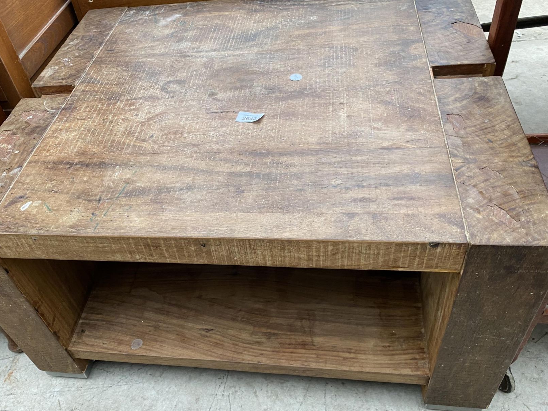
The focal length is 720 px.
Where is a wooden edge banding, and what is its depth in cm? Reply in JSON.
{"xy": [232, 252], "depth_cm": 105.3}
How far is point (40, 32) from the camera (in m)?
1.577
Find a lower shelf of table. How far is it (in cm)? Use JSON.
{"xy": [258, 320], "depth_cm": 134.9}
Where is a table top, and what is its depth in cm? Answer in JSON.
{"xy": [260, 167], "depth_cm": 112.1}
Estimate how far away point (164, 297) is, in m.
1.424
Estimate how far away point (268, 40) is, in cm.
139.8
